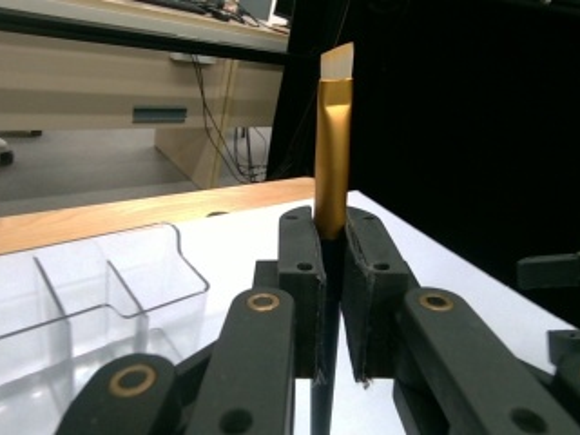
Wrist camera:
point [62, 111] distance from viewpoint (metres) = 1.279
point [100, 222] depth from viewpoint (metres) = 0.455
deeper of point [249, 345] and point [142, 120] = point [142, 120]
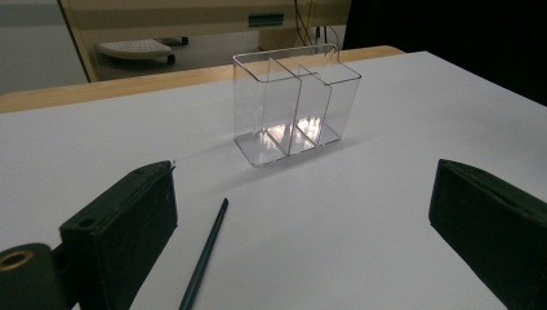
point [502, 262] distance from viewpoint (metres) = 0.070
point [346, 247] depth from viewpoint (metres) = 0.239
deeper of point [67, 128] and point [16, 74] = point [16, 74]
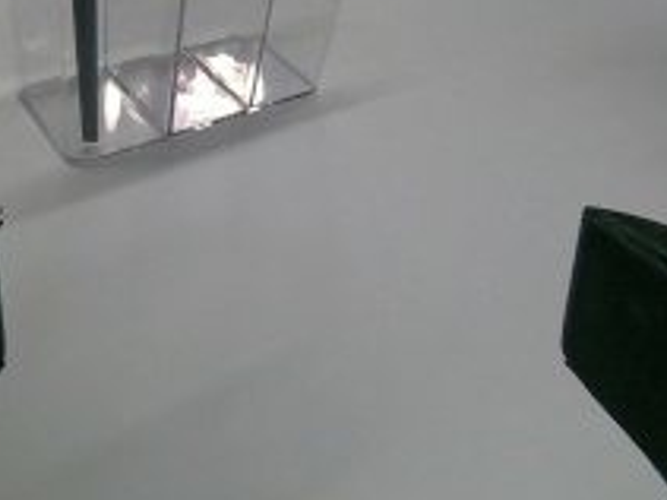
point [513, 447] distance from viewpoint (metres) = 0.216
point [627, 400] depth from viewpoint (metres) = 0.093
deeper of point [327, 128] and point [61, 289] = point [327, 128]
